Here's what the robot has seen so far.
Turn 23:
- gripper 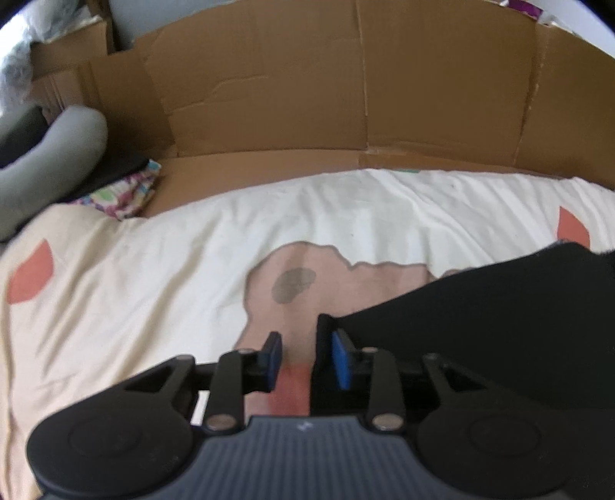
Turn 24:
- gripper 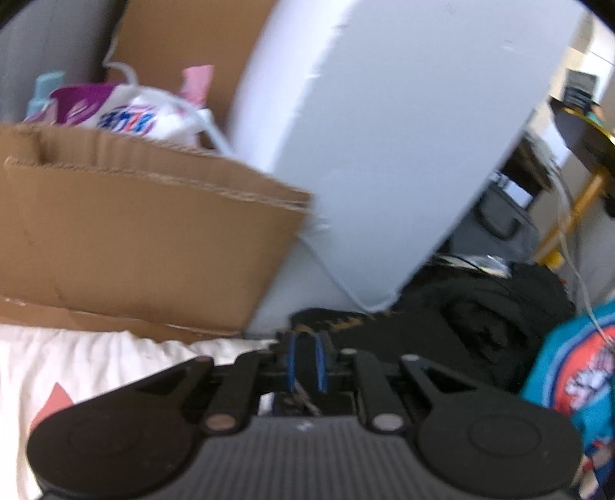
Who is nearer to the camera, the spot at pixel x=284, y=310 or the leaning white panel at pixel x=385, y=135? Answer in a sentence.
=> The nearer one is the leaning white panel at pixel x=385, y=135.
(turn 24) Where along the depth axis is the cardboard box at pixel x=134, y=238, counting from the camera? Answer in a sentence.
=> It's about 20.6 cm away.
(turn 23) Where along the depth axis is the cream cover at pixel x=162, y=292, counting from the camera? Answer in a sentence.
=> It's about 19.9 cm away.
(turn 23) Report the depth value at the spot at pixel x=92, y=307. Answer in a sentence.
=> It's 20.0 cm away.
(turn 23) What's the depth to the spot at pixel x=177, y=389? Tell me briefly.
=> Maybe 7.1 cm.
